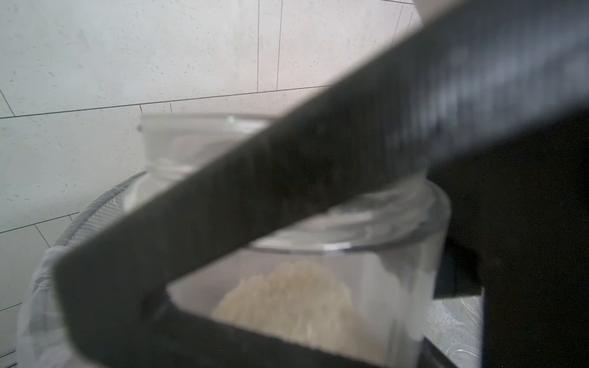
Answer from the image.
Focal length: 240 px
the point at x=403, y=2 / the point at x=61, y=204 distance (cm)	66.6
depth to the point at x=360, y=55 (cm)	49.2
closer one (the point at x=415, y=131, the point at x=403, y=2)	point at x=415, y=131
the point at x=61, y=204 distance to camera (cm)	32.4
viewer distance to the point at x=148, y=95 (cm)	32.2
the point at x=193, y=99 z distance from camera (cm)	35.6
